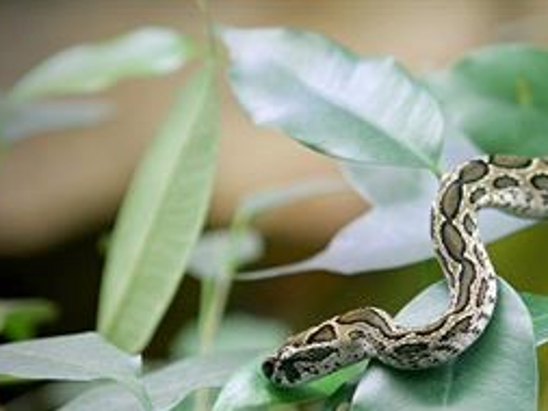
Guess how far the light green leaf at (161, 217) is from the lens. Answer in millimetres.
689 millimetres.

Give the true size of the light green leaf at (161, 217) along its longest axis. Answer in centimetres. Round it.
10 centimetres.

